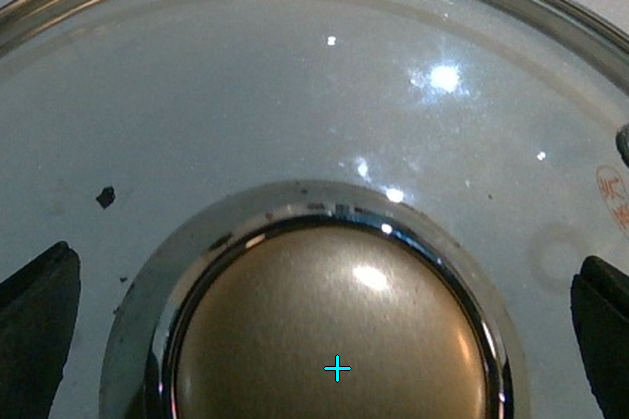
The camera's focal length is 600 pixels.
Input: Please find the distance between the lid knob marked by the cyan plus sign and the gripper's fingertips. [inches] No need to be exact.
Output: 1 inch
